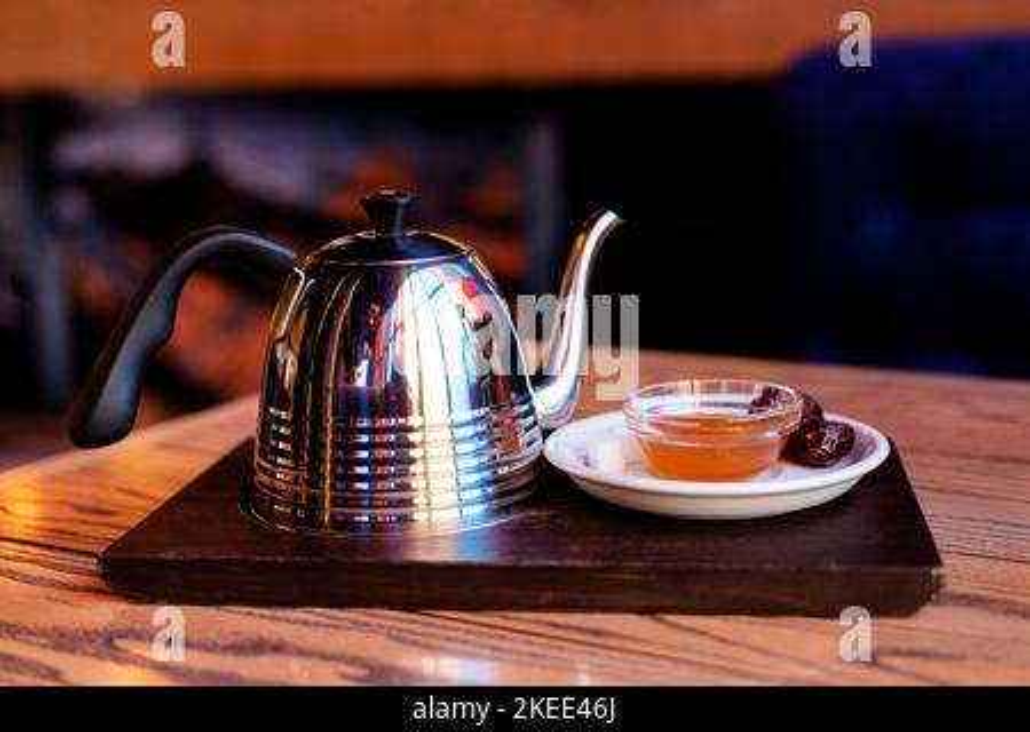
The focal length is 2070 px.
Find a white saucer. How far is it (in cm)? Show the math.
Location: (701, 499)
Endpoints: (545, 454), (875, 467)
Span in pixels = sqrt((875 - 545)^2 + (467 - 454)^2) = 330 px
Real span ≈ 15.3 cm
Depth = focal length * real span / span in pixels = 2070 * 15.3 / 330 = 96.0 cm
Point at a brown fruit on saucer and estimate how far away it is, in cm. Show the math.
Location: (820, 444)
Endpoints: (788, 451), (852, 435)
Span in pixels = sqrt((852 - 788)^2 + (451 - 435)^2) = 66 px
Real span ≈ 3.2 cm
Depth = focal length * real span / span in pixels = 2070 * 3.2 / 66 = 100.4 cm
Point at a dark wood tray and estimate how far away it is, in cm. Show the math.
Location: (541, 559)
Endpoints: (101, 559), (939, 559)
Span in pixels = 939 - 101 = 838 px
Real span ≈ 37.3 cm
Depth = focal length * real span / span in pixels = 2070 * 37.3 / 838 = 92.1 cm
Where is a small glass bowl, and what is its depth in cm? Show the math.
Location: (712, 426)
Endpoints: (630, 428), (799, 422)
Span in pixels = sqrt((799 - 630)^2 + (428 - 422)^2) = 169 px
Real span ≈ 8.1 cm
Depth = focal length * real span / span in pixels = 2070 * 8.1 / 169 = 99.2 cm
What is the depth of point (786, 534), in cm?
92.6
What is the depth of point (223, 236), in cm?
99.7
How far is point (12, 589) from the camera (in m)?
0.97
